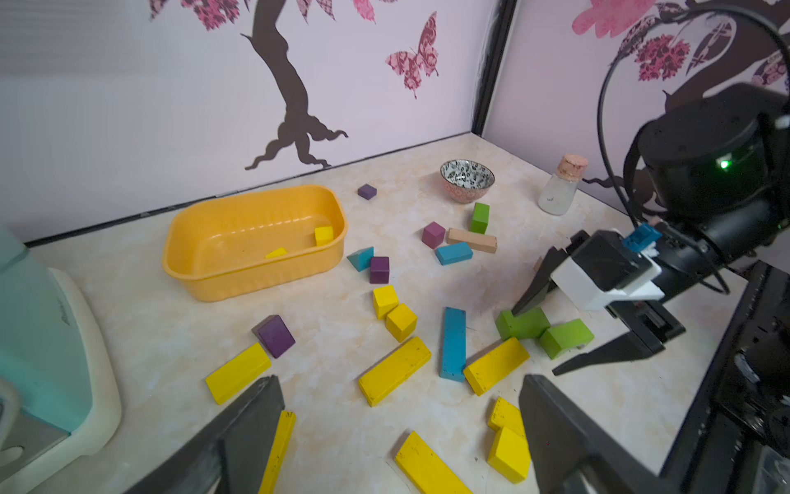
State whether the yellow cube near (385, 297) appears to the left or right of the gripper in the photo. Left
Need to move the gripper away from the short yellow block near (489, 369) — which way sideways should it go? Left
